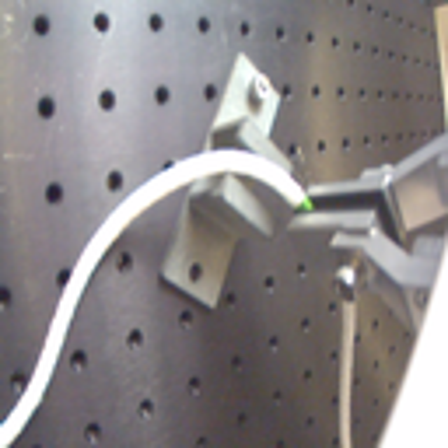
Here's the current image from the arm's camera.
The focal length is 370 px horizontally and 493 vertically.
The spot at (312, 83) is 0 mm above the table.
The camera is 140 mm above the table.
